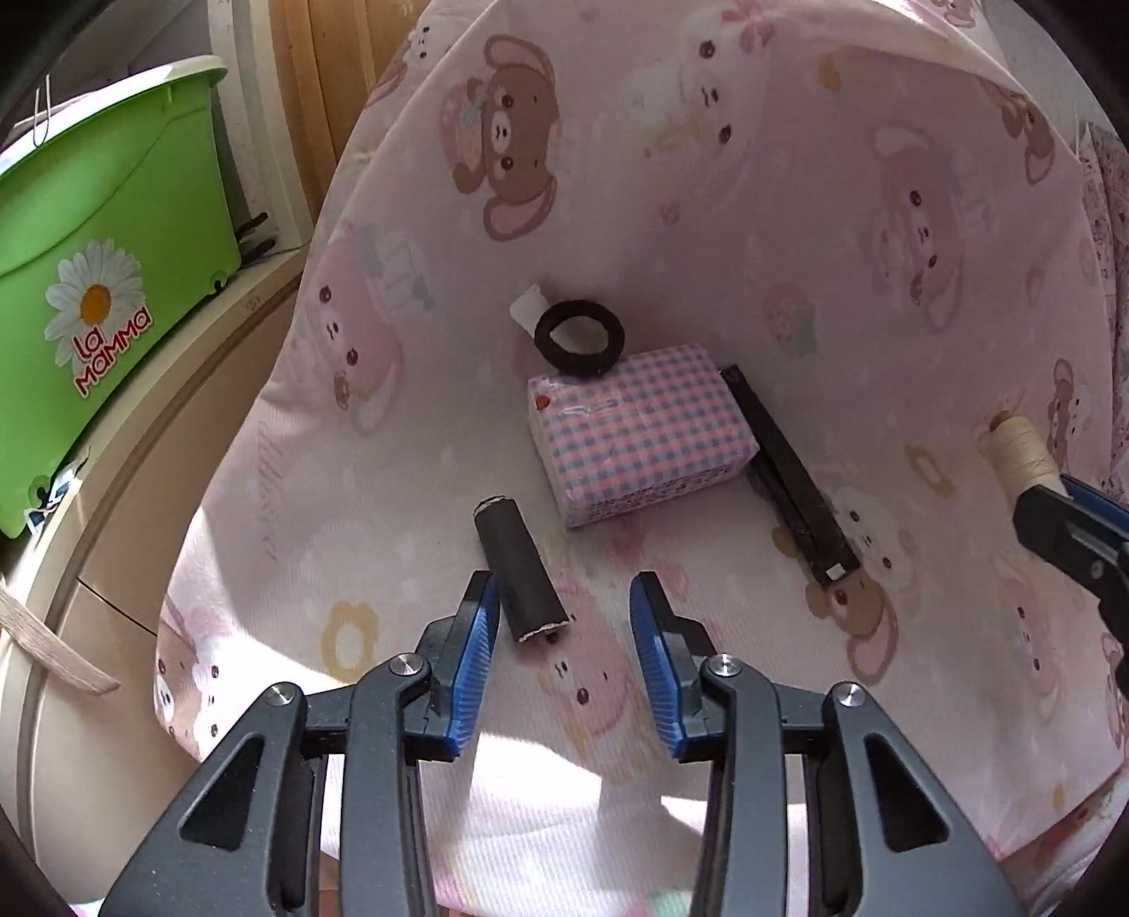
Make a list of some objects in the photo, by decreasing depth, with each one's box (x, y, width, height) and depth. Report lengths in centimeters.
- white plastic piece: [509, 284, 84, 69]; 17.2 cm
- black ring: [534, 300, 91, 77]; 15.0 cm
- black plastic strip: [720, 365, 140, 223]; 14.5 cm
- pink checkered box: [528, 345, 230, 182]; 14.4 cm
- black cylinder: [474, 497, 95, 146]; 12.7 cm

